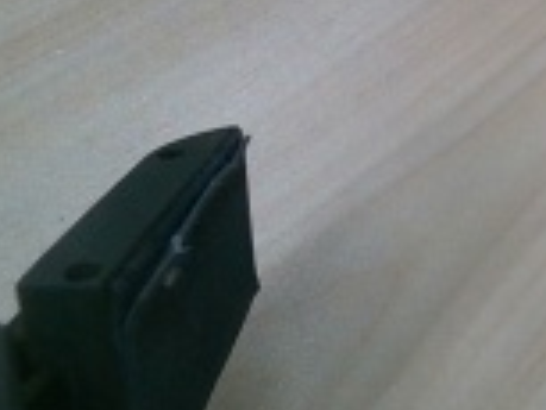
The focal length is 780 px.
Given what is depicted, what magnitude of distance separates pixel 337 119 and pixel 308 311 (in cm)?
3.7

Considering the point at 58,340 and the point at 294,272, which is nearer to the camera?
the point at 58,340

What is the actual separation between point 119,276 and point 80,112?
0.079m

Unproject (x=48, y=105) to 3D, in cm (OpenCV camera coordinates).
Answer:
(-3.8, -1.8, 14.4)

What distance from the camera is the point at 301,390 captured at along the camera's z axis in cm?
13.2

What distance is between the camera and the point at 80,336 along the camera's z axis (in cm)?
7.2

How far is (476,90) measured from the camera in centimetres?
15.4

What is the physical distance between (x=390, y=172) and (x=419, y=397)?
4.1cm

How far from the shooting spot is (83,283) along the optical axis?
7.1 cm

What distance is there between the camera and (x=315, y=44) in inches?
6.07

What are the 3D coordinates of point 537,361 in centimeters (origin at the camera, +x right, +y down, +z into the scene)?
(4.8, 2.9, 13.7)

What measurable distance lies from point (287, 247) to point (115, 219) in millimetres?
62

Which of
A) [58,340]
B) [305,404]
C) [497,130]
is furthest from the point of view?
[497,130]

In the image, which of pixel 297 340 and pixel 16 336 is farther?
pixel 297 340

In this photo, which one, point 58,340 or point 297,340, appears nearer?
point 58,340

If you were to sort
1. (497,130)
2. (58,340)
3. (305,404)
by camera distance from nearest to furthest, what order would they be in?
1. (58,340)
2. (305,404)
3. (497,130)

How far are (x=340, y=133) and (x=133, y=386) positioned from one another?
0.084 metres

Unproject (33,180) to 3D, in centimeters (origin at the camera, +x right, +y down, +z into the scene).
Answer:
(-3.8, -0.5, 14.0)

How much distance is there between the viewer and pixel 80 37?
14.9 cm

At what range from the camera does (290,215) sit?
0.466 ft

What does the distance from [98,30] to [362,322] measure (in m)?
0.072

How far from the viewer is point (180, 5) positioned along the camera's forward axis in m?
0.154

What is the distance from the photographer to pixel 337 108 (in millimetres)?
150
